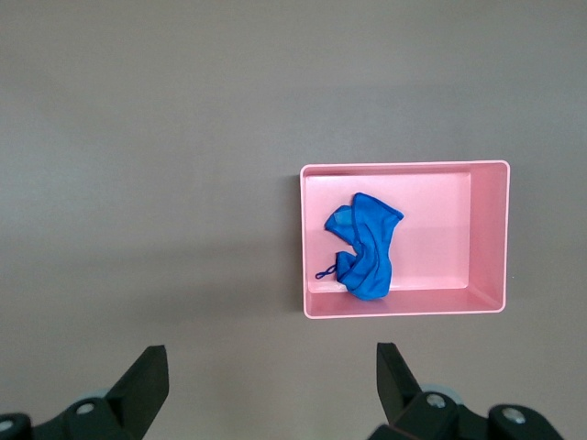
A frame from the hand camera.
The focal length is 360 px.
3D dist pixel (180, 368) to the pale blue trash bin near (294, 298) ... pale blue trash bin not visible
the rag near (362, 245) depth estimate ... 621 millimetres
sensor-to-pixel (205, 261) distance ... 649 millimetres
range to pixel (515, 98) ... 622 millimetres
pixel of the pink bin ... (429, 240)
